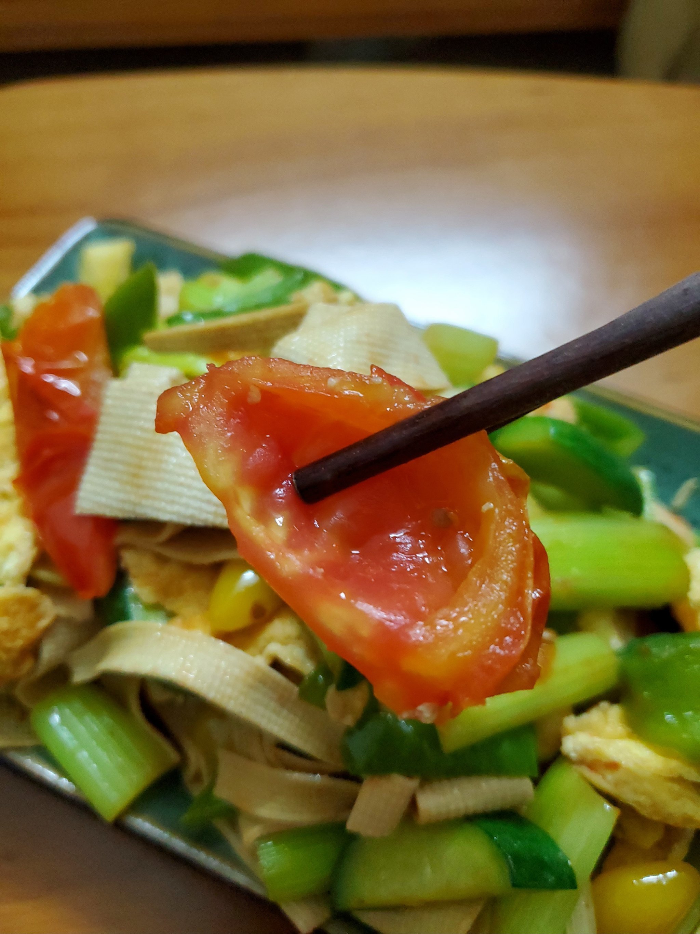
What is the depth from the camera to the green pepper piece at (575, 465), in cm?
21.6
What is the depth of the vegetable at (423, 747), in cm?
16.9
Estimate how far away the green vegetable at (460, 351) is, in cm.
23.7
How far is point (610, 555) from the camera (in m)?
0.190
